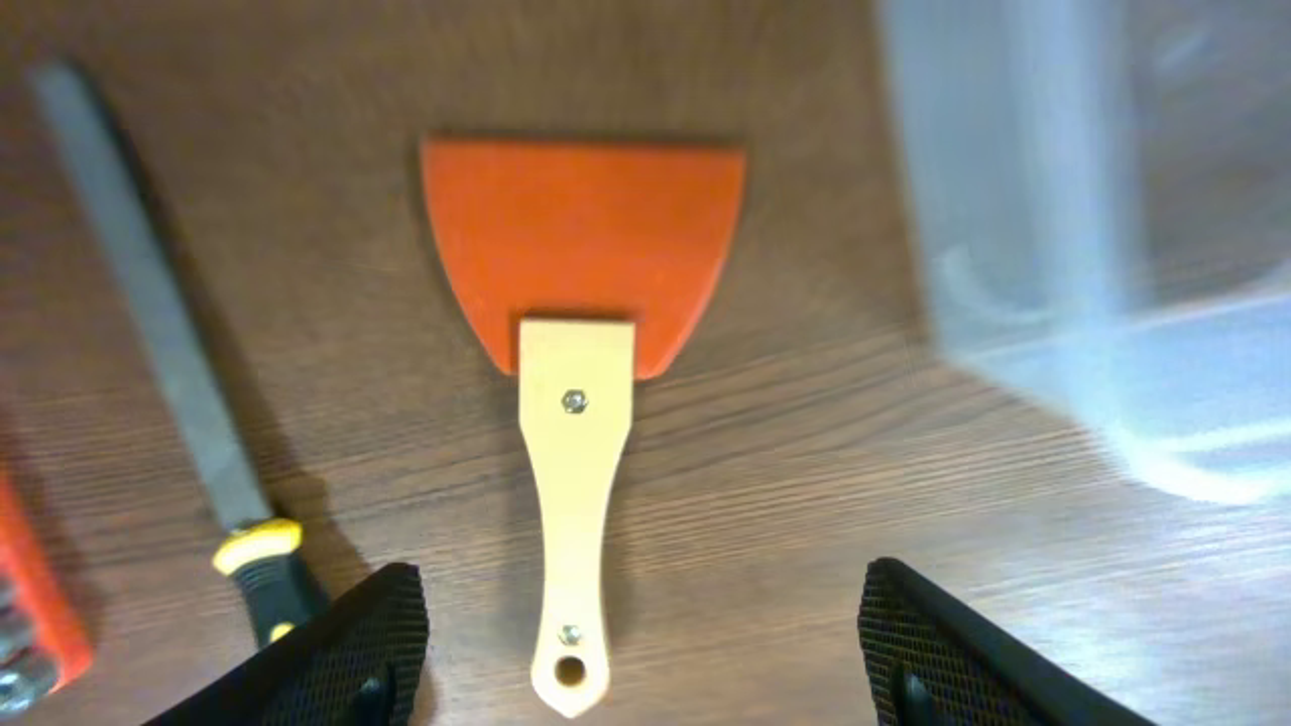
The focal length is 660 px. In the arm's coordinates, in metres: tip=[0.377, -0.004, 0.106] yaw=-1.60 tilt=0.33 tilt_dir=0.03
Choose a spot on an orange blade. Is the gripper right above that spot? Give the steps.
Orange blade: pixel (585, 228)
Going straight down, the gripper lands at: (652, 422)
Gap right in the image ≈ -0.021 m
Gap up in the image ≈ 0.061 m
Image right, in the arm's axes = (cos(yaw), sin(yaw)) = (cos(-1.60), sin(-1.60)) = (-0.029, -1.000)
Image up, in the arm's axes = (-sin(yaw), cos(yaw)) = (1.000, -0.029)
Move = gap right × image right + gap up × image up = -0.021 × (-0.029, -1.000) + 0.061 × (1.000, -0.029) = (0.062, 0.019) m
New position = tip + move = (0.377, -0.004) + (0.062, 0.019) = (0.439, 0.015) m
Distance to move = √(0.062² + 0.019²) = 0.065 m
Lined up (within 0.02 m)? 0.065 ≥ 0.02, so no
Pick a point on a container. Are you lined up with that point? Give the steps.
Container: pixel (1092, 109)
Going straight down, the gripper lands at: (652, 422)
Gap right in the image ≈ 0.134 m
Gap up in the image ≈ 0.100 m
Image right, in the arm's axes = (cos(yaw), sin(yaw)) = (cos(-1.60), sin(-1.60)) = (-0.029, -1.000)
Image up, in the arm's axes = (-sin(yaw), cos(yaw)) = (1.000, -0.029)
Move = gap right × image right + gap up × image up = 0.134 × (-0.029, -1.000) + 0.100 × (1.000, -0.029) = (0.096, -0.137) m
New position = tip + move = (0.377, -0.004) + (0.096, -0.137) = (0.473, -0.141) m
Distance to move = √(0.096² + (-0.137)²) = 0.167 m
Lined up (within 0.02 m)? 0.167 ≥ 0.02, so no
